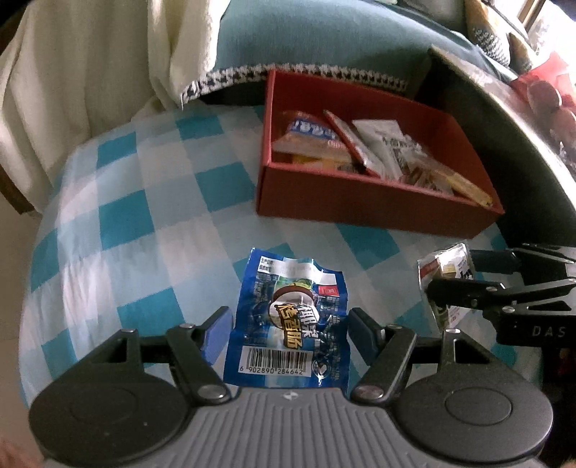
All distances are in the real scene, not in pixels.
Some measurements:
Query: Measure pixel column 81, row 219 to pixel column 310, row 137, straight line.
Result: about 25.4 centimetres
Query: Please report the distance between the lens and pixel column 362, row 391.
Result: about 6.2 centimetres
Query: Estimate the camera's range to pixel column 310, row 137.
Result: about 25.7 centimetres
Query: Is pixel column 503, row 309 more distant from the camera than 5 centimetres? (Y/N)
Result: Y
